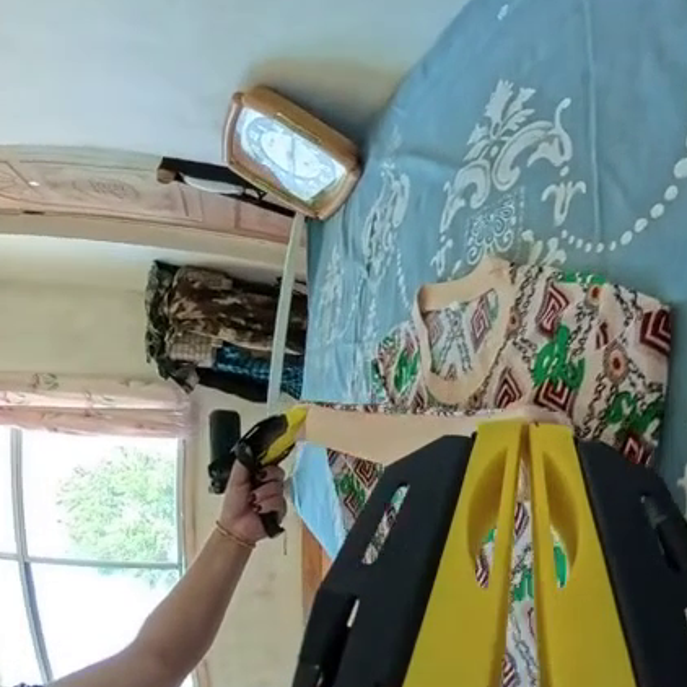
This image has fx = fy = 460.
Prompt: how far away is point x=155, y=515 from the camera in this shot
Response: 384.6 centimetres.

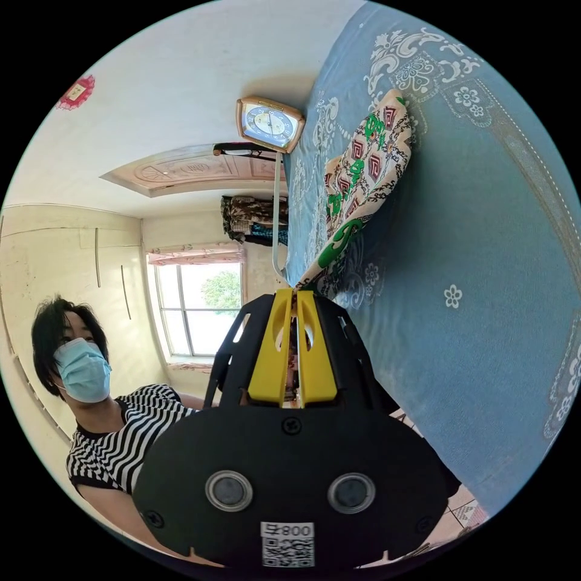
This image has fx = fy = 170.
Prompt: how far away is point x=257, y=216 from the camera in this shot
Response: 241.7 centimetres.

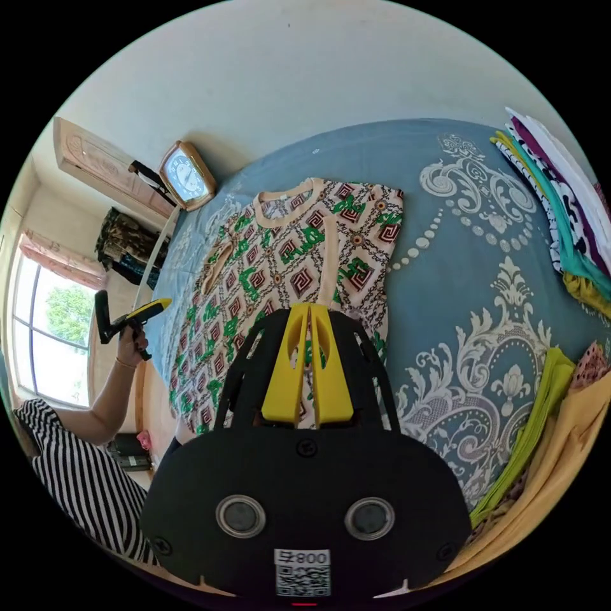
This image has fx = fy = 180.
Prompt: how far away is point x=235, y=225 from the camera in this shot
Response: 57.1 centimetres.

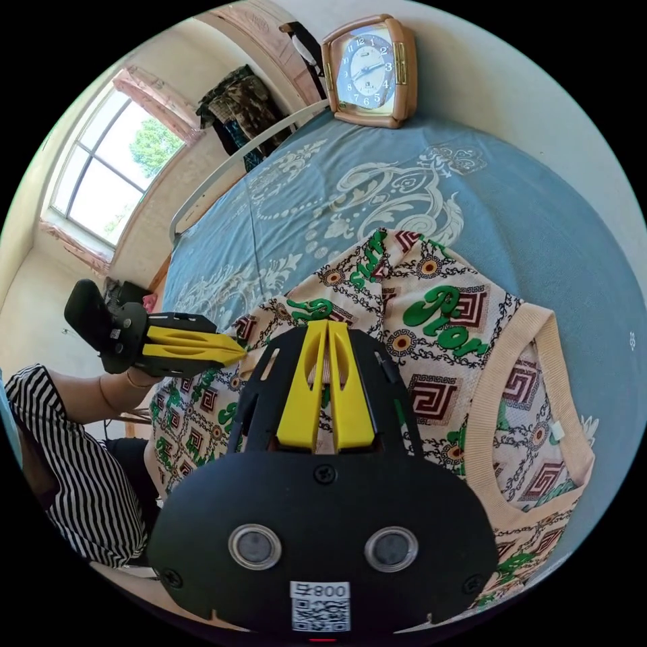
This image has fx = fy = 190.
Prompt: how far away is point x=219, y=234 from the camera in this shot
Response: 47.8 centimetres.

